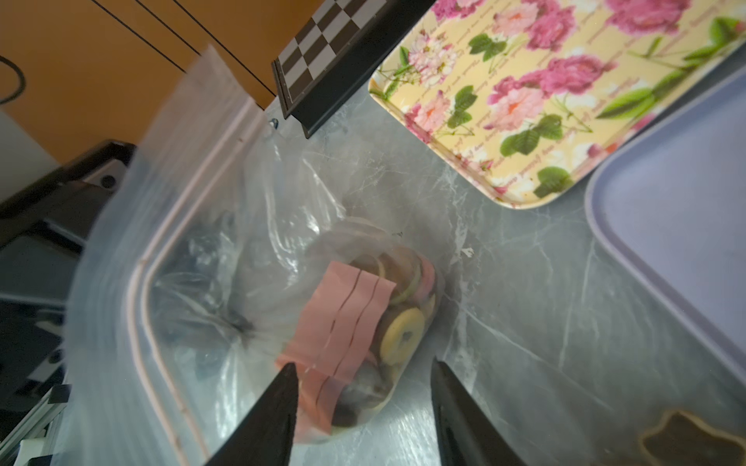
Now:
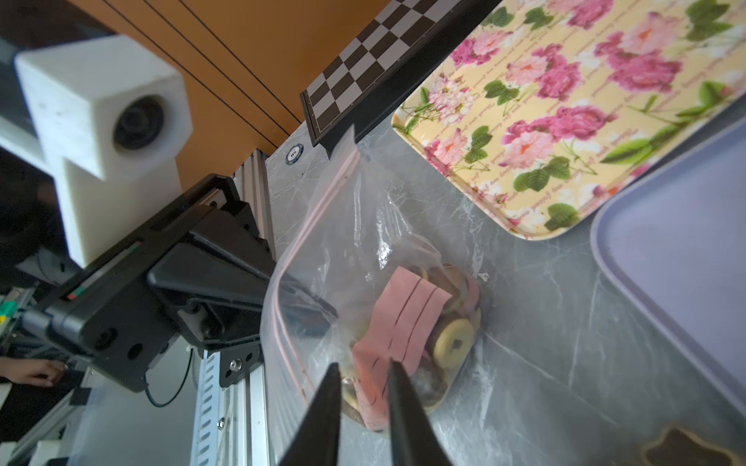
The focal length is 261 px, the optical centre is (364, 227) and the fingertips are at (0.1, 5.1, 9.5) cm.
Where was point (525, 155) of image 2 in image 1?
[512, 115]
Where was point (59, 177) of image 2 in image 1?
out of view
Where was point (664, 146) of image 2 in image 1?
[669, 95]
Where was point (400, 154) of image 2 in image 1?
[379, 123]
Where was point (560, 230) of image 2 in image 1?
[551, 196]
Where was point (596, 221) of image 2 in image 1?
[591, 184]
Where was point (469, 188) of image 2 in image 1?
[451, 156]
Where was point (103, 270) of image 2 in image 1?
out of view
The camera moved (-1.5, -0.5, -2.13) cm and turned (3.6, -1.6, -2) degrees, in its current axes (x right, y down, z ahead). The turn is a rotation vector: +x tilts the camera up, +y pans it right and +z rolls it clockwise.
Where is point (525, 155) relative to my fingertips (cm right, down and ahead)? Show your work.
In image 1: (512, 115)
Lens distortion: small, but non-square pixels can throw off triangulation
Estimated depth ≈ 20.8 cm
Right of the camera ≈ 12.8 cm
Down from the camera ≈ -5.4 cm
From the fingertips = (right, down, depth) - fingertips = (12.8, -5.4, 20.8) - (0.1, 5.1, 9.5) = (12.7, -10.5, 11.3) cm
Between the fingers? no
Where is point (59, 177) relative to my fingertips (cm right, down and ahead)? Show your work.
In image 1: out of view, so can't triangulate
Estimated depth ≈ 9.2 cm
Right of the camera ≈ -10.8 cm
Down from the camera ≈ -1.6 cm
From the fingertips = (right, down, depth) - fingertips = (-10.8, -1.6, 9.2) - (0.1, 5.1, 9.5) = (-10.9, -6.7, -0.3) cm
Between the fingers? no
